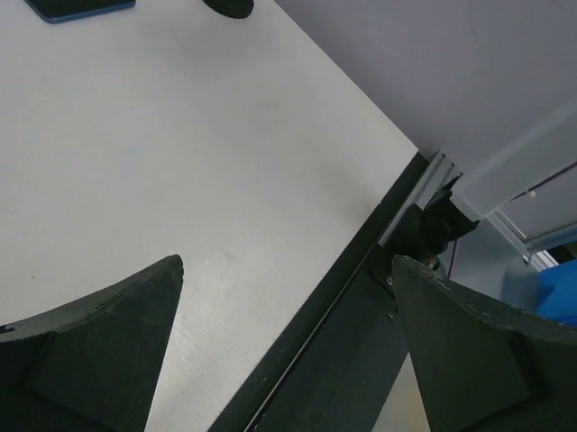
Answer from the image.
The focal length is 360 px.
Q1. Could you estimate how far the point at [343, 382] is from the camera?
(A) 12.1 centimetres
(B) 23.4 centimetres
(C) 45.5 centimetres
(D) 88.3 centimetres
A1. (C) 45.5 centimetres

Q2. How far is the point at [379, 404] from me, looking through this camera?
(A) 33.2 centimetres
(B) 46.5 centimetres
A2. (B) 46.5 centimetres

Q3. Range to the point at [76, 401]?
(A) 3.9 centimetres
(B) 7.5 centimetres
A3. (B) 7.5 centimetres

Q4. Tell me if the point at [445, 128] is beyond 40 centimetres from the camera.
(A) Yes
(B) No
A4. (A) Yes

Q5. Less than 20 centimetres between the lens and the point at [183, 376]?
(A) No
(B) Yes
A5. (A) No

